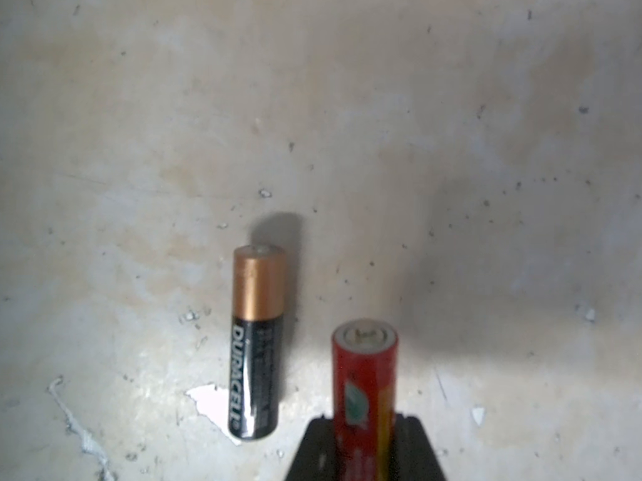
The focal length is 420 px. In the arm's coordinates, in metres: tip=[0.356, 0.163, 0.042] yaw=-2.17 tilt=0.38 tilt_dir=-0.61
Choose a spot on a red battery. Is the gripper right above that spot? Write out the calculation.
Red battery: at (364, 339)
Spot straight below the gripper: (365, 447)
Error right in the picture ≈ -0.002 m
Error up in the picture ≈ 0.028 m
Picture right, in the arm's axes = (cos(yaw), sin(yaw)) = (cos(-2.17), sin(-2.17)) = (-0.564, -0.826)
Picture up, in the arm's axes = (-sin(yaw), cos(yaw)) = (0.826, -0.564)
Move = error right × picture right + error up × picture up = -0.002 × (-0.564, -0.826) + 0.028 × (0.826, -0.564) = (0.024, -0.014) m
Target = tip + move = (0.356, 0.163) + (0.024, -0.014) = (0.380, 0.149) m
Length of the move = √(0.024² + (-0.014)²) = 0.028 m
Lined up (within 0.02 m)? 0.028 ≥ 0.02, so no
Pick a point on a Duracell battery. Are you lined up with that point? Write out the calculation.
Duracell battery: at (260, 261)
Spot straight below the gripper: (365, 447)
Error right in the picture ≈ -0.027 m
Error up in the picture ≈ 0.036 m
Picture right, in the arm's axes = (cos(yaw), sin(yaw)) = (cos(-2.17), sin(-2.17)) = (-0.564, -0.826)
Picture up, in the arm's axes = (-sin(yaw), cos(yaw)) = (0.826, -0.564)
Move = error right × picture right + error up × picture up = -0.027 × (-0.564, -0.826) + 0.036 × (0.826, -0.564) = (0.045, 0.002) m
Target = tip + move = (0.356, 0.163) + (0.045, 0.002) = (0.401, 0.165) m
Length of the move = √(0.045² + 0.002²) = 0.045 m
Lined up (within 0.02 m)? 0.045 ≥ 0.02, so no
